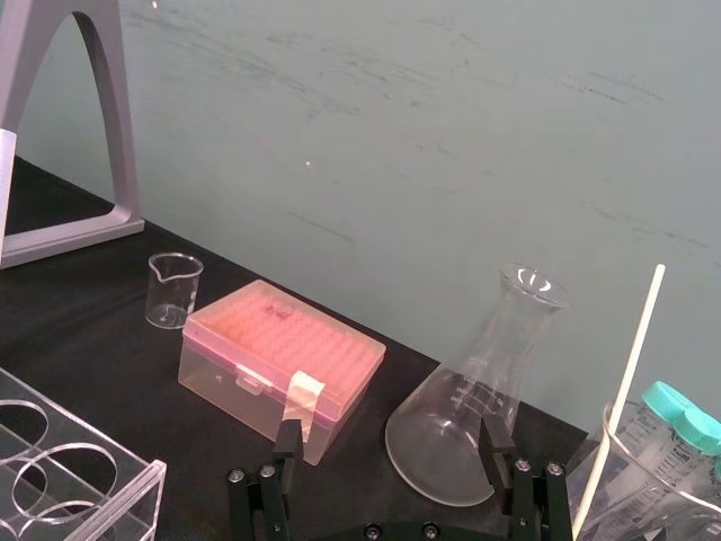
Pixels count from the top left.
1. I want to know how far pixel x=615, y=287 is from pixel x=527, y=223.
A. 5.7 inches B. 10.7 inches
A
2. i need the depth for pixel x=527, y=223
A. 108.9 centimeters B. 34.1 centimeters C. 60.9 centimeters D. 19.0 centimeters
C
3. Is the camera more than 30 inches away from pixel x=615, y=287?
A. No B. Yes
A
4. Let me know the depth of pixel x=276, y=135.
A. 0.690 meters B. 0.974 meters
A
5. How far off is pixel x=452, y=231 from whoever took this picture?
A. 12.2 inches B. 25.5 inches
B
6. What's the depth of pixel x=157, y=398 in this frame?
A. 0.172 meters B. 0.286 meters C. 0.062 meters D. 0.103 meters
B
